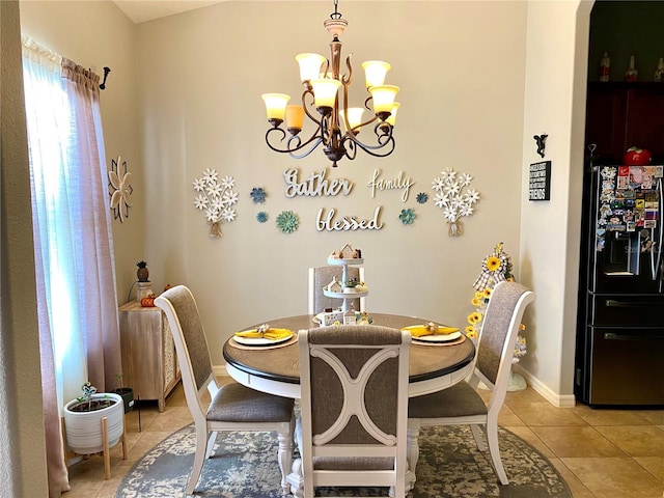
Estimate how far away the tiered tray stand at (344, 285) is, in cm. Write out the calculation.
Edges: (345, 257), (345, 313)
Physical size ≈ 29.1 cm
Apparent size = 313 - 257 = 56 px
Focal length ≈ 480 px
Depth = focal length × physical size / apparent size = 480 × 29.1 / 56 = 249.4 cm
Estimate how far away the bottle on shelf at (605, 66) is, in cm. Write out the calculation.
Edges: (605, 51), (604, 81)
Physical size ≈ 22.7 cm
Apparent size = √((605 - 604)² + (81 - 51)²) = 30 px
Depth = focal length × physical size / apparent size = 480 × 22.7 / 30 = 363.2 cm
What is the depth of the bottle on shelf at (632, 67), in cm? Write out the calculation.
Edges: (633, 55), (630, 82)
Physical size ≈ 20.9 cm
Apparent size = √((633 - 630)² + (82 - 55)²) = 27 px
Depth = focal length × physical size / apparent size = 480 × 20.9 / 27 = 371.6 cm
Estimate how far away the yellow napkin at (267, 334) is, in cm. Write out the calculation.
Edges: (234, 333), (293, 333)
Physical size ≈ 31.1 cm
Apparent size = 293 - 234 = 59 px
Depth = focal length × physical size / apparent size = 480 × 31.1 / 59 = 253.0 cm
